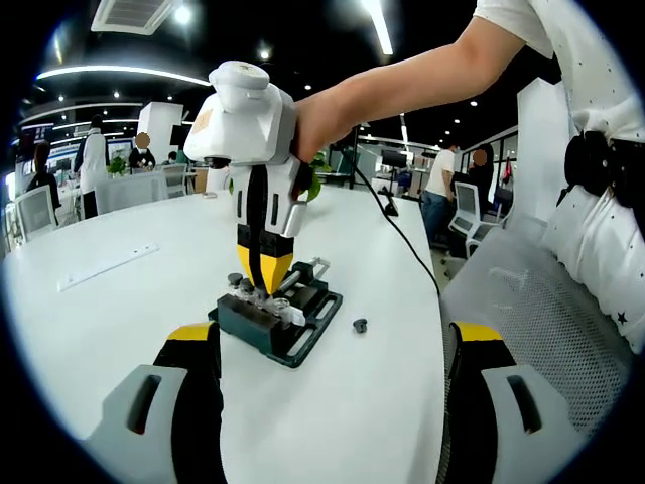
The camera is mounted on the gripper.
distance pixel (408, 175) and the vise at pixel (275, 320)
Reply in plain English.
It's about 5.218 m.
Estimate depth: pixel (408, 175). Reply in plain English.
Depth: 4.790 m.
Please tell me the depth of the vise at pixel (275, 320) as seen from the camera. Reply in plain English.
Looks like 0.199 m.
Quick one: depth of pixel (296, 174)? Reply in plain English.
It's roughly 0.182 m from the lens.
Pixel (375, 65) or pixel (369, 100): which one is farther away from the camera? Reply in plain English.
That would be pixel (375, 65).
I want to know how far pixel (339, 204) is from pixel (199, 237). Reply in plain English.
About 0.774 m apart.
Along the viewing direction, how far away is pixel (339, 204)? Reply in plain English.
Roughly 1.128 m from the viewpoint.
Guess how far pixel (199, 237) is from the lens. Reply in plain English.
Estimated at 0.481 m.
